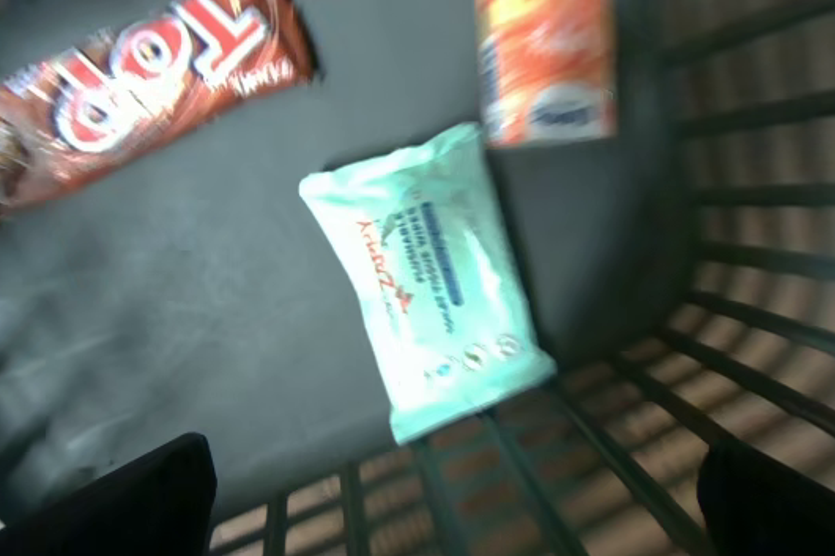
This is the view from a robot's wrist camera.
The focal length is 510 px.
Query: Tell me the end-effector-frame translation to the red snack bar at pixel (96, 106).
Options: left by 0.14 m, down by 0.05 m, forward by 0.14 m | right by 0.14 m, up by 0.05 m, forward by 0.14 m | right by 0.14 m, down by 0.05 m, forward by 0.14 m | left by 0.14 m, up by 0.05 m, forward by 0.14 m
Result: left by 0.14 m, up by 0.05 m, forward by 0.14 m
